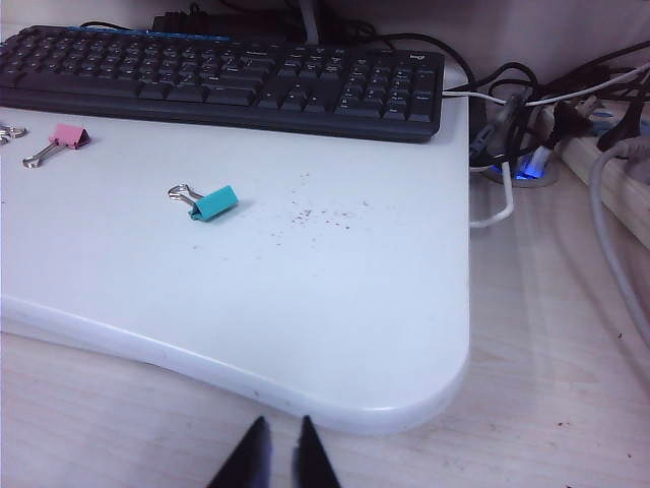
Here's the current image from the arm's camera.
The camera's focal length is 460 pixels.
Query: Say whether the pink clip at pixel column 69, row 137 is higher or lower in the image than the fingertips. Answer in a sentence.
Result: In the image, the pink clip at pixel column 69, row 137 appears higher than the fingertips.
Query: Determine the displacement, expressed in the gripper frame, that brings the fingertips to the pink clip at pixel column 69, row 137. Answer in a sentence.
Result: Move the gripper 7.6 inches left, 1.3 inches down and 10.7 inches forward.
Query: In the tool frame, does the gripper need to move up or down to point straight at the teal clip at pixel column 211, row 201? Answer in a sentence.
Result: The gripper should go down.
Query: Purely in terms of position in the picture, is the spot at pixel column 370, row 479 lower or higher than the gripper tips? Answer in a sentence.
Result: In the picture, the spot at pixel column 370, row 479 appears lower than the gripper tips.
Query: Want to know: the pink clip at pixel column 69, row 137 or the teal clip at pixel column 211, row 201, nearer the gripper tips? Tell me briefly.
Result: closer: the teal clip
